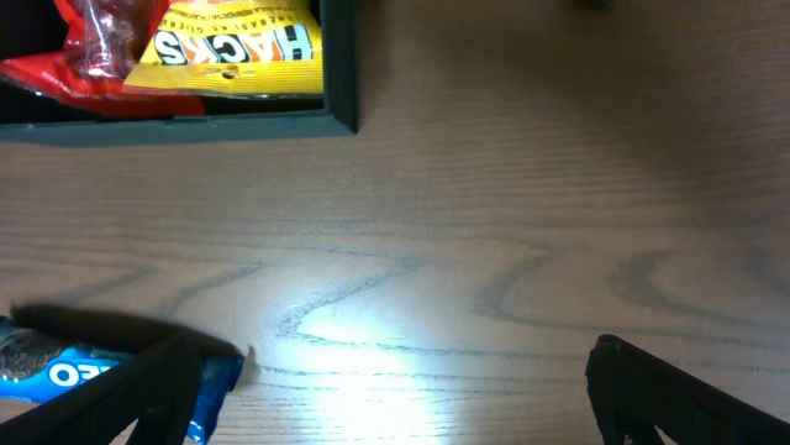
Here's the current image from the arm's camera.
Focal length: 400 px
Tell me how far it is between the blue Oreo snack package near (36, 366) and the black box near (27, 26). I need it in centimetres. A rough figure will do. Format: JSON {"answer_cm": 21}
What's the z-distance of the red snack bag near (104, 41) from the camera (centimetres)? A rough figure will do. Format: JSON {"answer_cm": 22}
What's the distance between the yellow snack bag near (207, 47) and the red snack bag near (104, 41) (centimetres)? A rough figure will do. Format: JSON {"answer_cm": 6}
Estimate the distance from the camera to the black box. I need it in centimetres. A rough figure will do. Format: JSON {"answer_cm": 24}
